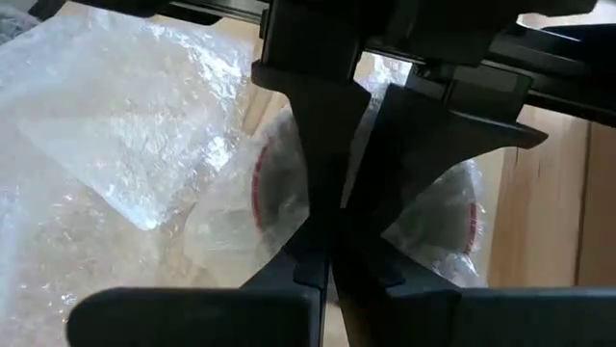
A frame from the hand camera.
**Measure the straight-line distance from the spot at 510,129 to the spot at 36,109. Measure in cm.**
Close to 25.3 centimetres.

**The spot at 36,109 and the spot at 393,145: which is further from the camera?**
That's the spot at 36,109.

**Camera distance of the spot at 510,129? Measure in cm.**
About 8.0 centimetres from the camera.

